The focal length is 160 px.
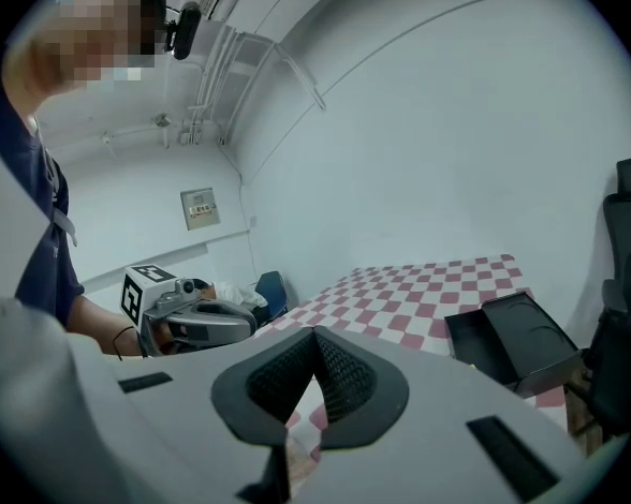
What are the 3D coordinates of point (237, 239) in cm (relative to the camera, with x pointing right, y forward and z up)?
(-114.4, 223.6, 17.7)

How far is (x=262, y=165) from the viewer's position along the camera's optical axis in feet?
5.722

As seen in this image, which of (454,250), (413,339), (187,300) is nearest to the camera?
(187,300)

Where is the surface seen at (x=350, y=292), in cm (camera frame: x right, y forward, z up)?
(19.2, 87.1, -22.3)

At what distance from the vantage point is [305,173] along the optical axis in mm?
1318

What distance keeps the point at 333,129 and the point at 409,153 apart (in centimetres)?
58.5

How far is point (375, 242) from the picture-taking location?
1.069 metres

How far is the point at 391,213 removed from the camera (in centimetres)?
92.9

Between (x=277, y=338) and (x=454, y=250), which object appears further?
(x=454, y=250)

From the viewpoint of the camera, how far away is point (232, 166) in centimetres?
221.5

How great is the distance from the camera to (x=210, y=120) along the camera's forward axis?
1614 mm

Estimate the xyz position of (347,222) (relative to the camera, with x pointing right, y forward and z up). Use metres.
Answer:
(0.236, 1.179, 0.220)

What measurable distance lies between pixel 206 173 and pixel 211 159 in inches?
10.36

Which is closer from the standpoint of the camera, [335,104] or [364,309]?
[364,309]

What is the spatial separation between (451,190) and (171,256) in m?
2.750

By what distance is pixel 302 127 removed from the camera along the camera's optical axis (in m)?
1.173

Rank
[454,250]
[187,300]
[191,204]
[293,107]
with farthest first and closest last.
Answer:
[191,204] > [293,107] > [454,250] > [187,300]

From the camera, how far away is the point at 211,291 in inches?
51.06

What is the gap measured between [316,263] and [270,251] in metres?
0.865

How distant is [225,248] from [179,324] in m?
2.287

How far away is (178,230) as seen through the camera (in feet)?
5.628

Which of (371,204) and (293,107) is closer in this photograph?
(371,204)

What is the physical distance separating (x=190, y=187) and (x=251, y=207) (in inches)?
36.80
